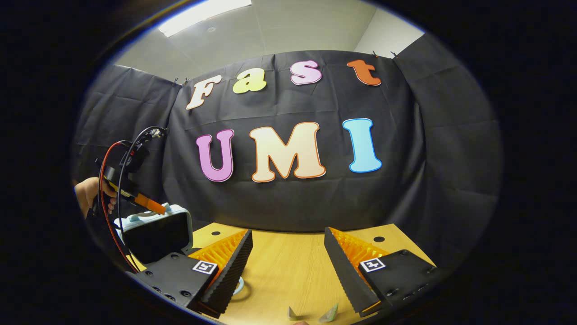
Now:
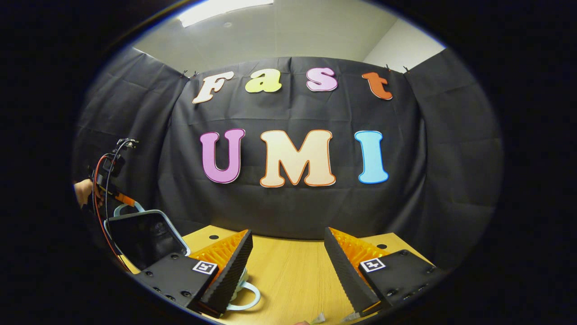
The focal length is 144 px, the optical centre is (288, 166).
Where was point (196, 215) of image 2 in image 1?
[200, 213]
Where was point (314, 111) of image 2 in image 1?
[300, 104]
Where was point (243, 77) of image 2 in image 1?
[230, 79]
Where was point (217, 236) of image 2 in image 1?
[219, 232]
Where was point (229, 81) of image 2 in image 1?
[218, 85]
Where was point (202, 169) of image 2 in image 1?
[201, 170]
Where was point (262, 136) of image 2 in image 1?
[251, 134]
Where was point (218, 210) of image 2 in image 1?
[218, 208]
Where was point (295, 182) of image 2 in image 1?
[285, 175]
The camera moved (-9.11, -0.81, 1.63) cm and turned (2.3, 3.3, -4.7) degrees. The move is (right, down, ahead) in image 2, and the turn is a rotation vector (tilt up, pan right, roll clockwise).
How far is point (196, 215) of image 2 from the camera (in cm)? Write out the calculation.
Match in image 1: (200, 213)
Lens distortion: too large to triangulate
Depth by eye ≈ 72.4 cm
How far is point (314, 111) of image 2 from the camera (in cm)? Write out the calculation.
Match in image 1: (300, 104)
Lens distortion: too large to triangulate
Depth by eye ≈ 72.0 cm
